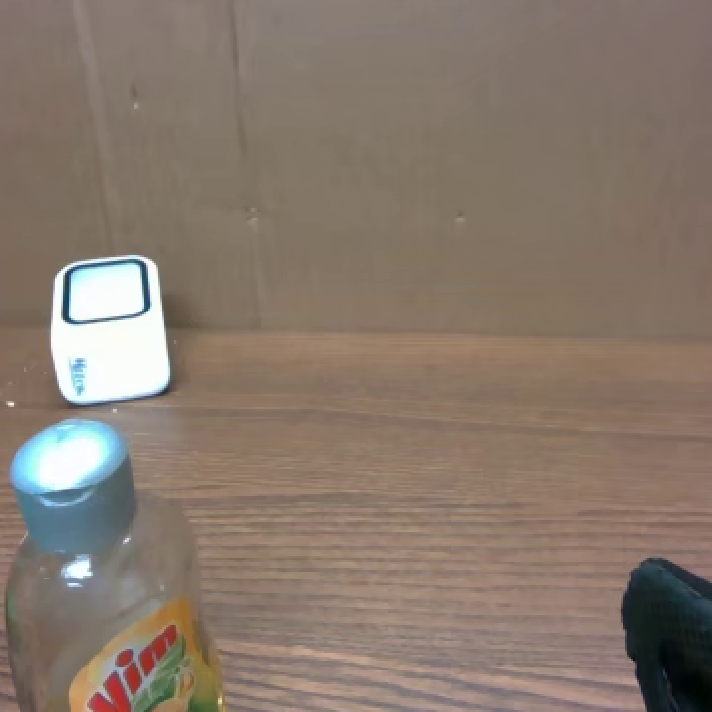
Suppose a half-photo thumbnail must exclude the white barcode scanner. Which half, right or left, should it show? Right.
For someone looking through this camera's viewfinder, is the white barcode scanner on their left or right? Left.
